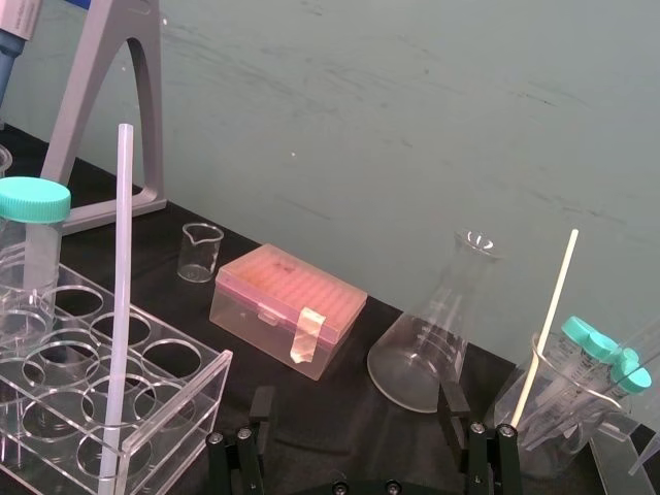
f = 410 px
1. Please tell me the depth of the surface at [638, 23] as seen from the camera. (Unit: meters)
about 0.532 meters
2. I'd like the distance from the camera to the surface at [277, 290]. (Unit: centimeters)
about 34.4 centimeters
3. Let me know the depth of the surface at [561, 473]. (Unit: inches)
about 13.1 inches
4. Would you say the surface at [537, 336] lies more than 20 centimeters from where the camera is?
yes
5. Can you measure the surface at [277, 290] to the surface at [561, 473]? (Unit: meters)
about 0.280 meters
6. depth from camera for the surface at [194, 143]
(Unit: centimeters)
about 82.0 centimeters
